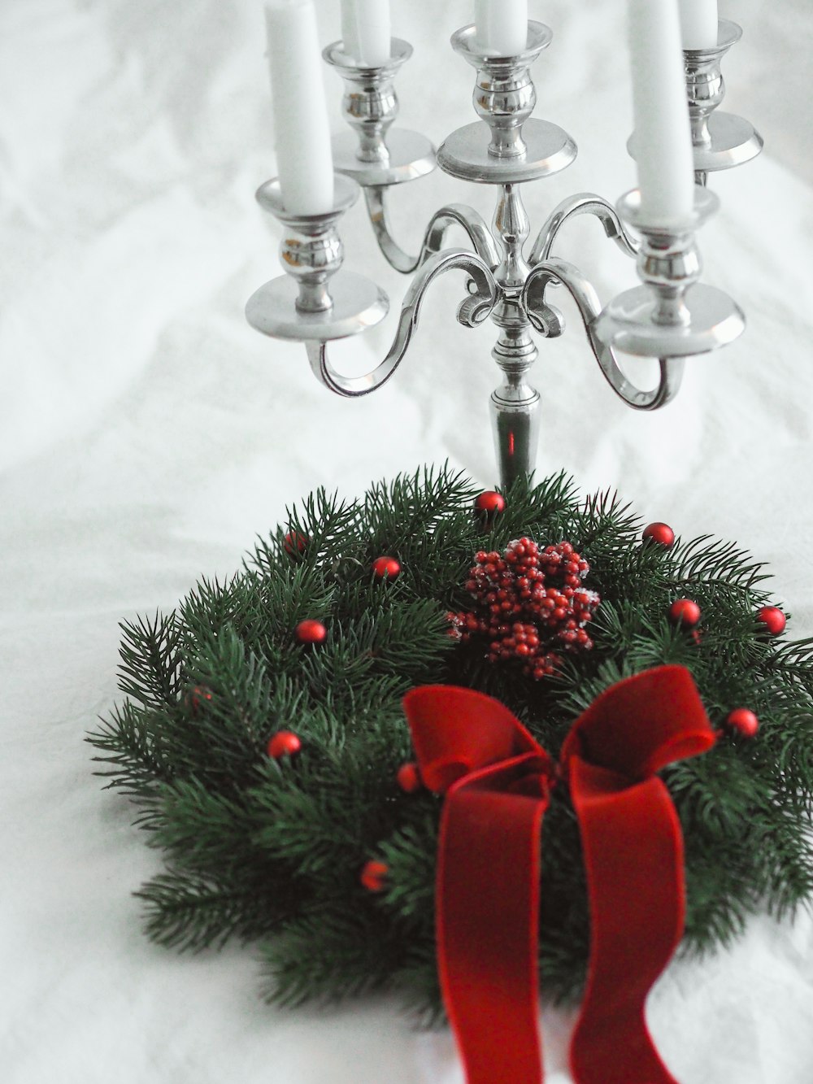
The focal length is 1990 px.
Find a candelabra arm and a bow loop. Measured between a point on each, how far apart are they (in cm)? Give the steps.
Candelabra arm: pixel (411, 318), depth ≈ 102.6 cm
Bow loop: pixel (464, 734), depth ≈ 91.9 cm
Offset in the image plane ≈ 20.5 cm
Depth offset = 102.6 − 91.9 = 10.7 cm
Distance = √(offset in the image plane² + depth offset²) = √(20.5² + 10.7²) = 23.1 cm
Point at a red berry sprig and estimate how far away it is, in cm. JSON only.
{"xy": [529, 605], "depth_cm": 102.1}
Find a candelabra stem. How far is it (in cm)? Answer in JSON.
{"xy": [515, 406], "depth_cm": 113.3}
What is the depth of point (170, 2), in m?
1.492
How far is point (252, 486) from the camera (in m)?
1.377
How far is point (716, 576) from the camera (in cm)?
110.6
